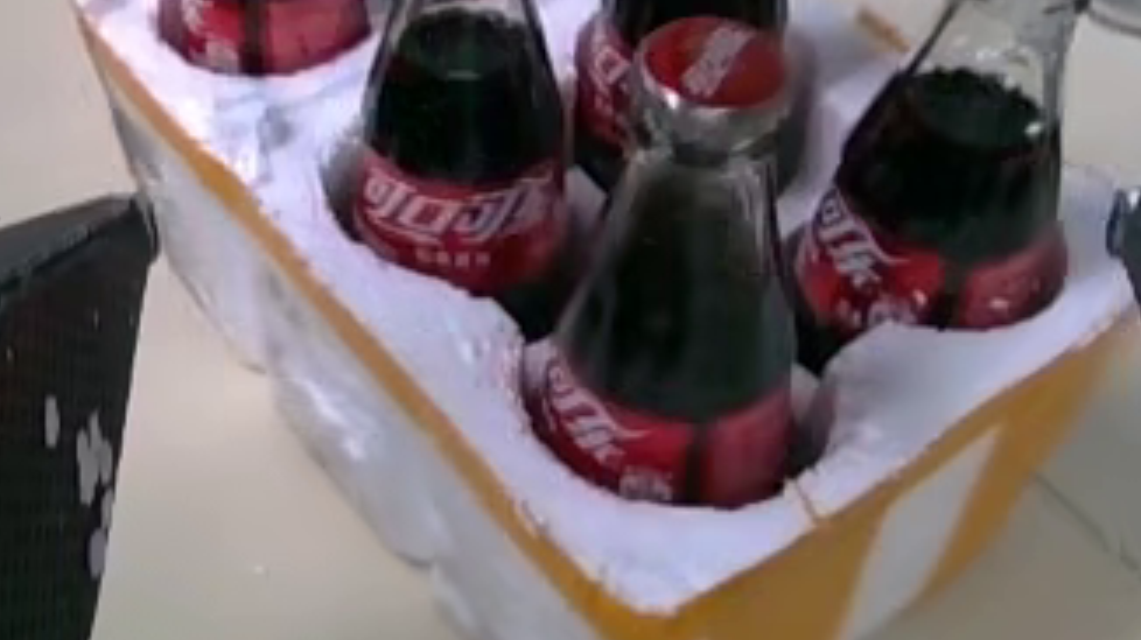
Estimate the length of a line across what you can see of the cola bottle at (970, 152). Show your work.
Real span ≈ 4.3 cm
Edges: (874, 103), (1058, 198)
Span in pixels = √((1058 - 874)² + (198 - 103)²) = 207 px
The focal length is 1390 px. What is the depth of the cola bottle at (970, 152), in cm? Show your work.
Depth = focal length × real span / span in pixels = 1390 × 4.3 / 207 = 28.9 cm
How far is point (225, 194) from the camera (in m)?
0.336
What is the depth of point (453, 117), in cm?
30.1
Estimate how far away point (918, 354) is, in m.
0.285
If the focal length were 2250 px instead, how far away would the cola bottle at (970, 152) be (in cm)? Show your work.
Depth = focal length × real span / span in pixels = 2250 × 4.3 / 207 = 46.7 cm
